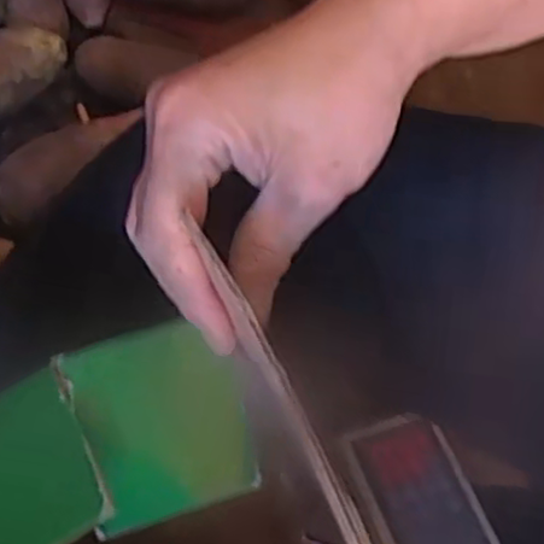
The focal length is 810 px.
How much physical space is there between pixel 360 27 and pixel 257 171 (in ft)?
0.184

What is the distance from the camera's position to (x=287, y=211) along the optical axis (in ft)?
0.878

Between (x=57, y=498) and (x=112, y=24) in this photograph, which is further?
(x=112, y=24)

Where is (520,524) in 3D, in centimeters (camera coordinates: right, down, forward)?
(20.3, 20.5, 64.4)

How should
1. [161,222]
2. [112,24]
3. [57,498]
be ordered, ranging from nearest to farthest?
[161,222] < [57,498] < [112,24]

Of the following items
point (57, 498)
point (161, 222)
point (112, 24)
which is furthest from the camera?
point (112, 24)

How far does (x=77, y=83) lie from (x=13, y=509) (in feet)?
1.841

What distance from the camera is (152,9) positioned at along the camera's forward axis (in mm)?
843

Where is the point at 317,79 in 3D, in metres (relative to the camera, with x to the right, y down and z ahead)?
(0.015, -0.060, 0.253)

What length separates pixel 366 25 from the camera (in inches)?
10.15

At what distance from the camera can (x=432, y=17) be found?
264 millimetres

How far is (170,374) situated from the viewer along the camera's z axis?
0.314 metres

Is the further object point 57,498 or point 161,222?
point 57,498

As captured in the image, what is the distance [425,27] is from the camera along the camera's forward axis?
0.266 meters

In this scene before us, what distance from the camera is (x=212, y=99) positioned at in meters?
0.250

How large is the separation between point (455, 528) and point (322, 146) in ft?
1.308

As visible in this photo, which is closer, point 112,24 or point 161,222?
point 161,222

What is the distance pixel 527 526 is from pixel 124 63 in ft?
1.780

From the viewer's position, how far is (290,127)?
0.830ft

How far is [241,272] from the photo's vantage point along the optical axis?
0.276 metres

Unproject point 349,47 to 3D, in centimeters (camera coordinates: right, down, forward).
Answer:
(2.4, -7.0, 25.5)

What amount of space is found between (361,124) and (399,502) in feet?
1.219
